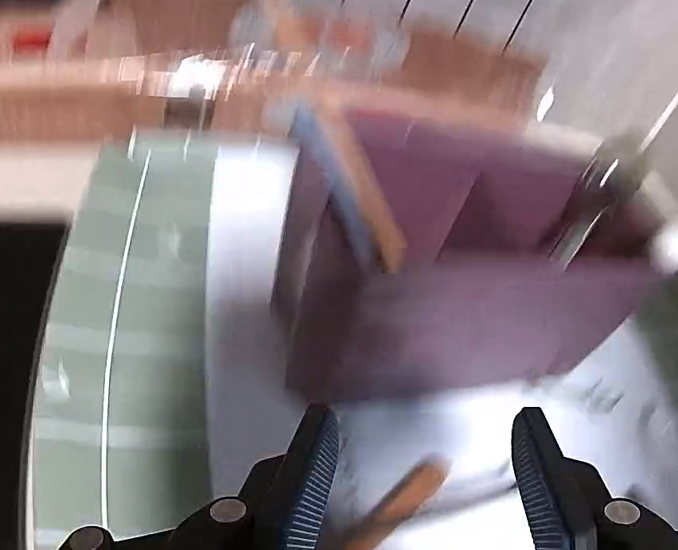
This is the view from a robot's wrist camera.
When you look at this photo, can you tell me which of the two, point (574, 505) or point (414, 364), is positioned farther away from the camera that took it?
Point (414, 364).
How far into the scene is point (104, 206), counting from the camera?
27.2 cm.
between point (174, 327) and point (331, 156) which is further from camera
Point (174, 327).
Is point (676, 71) nearer than 70 cm to the camera or not? True or false?
True.
How far away from the viewer does point (301, 135) sit?
18.6 cm.
What is the direct line distance between point (331, 156) and point (174, 327)?
12.1 cm.
In three-dimensional space, how far apart are point (104, 206) and point (301, 135)?
15.5 cm.
